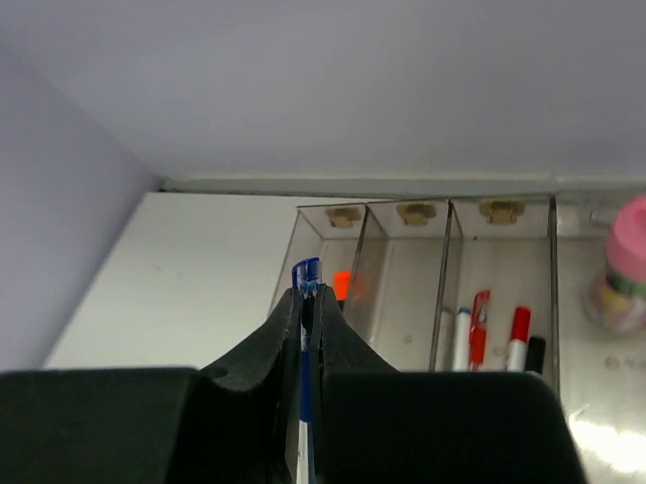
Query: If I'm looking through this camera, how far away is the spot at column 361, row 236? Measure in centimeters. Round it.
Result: about 37 cm
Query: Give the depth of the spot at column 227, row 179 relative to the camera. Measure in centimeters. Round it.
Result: about 62 cm
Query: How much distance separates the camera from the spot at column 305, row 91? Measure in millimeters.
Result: about 409 mm
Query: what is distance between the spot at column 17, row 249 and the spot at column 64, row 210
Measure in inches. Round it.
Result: about 3 in
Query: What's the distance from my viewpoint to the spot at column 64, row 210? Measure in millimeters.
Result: about 593 mm
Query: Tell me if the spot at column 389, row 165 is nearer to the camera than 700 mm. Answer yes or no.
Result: yes
